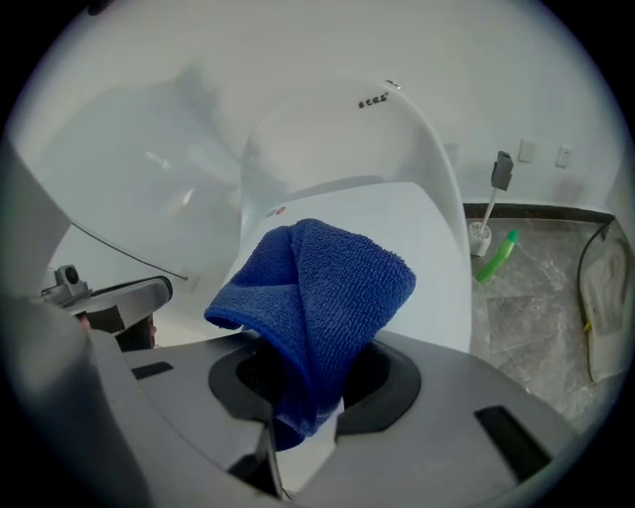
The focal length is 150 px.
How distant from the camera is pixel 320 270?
0.082m

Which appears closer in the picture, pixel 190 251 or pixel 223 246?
pixel 190 251

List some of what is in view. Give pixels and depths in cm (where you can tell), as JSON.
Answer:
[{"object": "blue cloth", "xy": [317, 284], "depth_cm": 7.9}, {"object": "toilet brush", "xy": [493, 193]}, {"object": "green bottle", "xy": [497, 257]}]

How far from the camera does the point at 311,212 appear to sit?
9.65 inches

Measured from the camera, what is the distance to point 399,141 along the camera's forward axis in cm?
19.2

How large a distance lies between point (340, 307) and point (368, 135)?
10.72 inches

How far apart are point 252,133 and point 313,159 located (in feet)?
0.473

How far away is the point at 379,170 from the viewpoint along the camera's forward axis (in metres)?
0.244

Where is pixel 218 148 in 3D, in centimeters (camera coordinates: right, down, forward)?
(-49.7, -51.4, 57.8)

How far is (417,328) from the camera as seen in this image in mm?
114

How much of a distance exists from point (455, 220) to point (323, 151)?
24.8cm

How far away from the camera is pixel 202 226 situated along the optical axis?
556 millimetres

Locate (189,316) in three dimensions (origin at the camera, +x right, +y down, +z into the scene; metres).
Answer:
(-0.525, 0.263, 0.468)

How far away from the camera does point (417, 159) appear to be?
0.189m

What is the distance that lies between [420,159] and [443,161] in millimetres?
40

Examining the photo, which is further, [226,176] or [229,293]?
[226,176]

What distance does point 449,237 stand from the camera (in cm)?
13.8

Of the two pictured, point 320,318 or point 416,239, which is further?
point 416,239
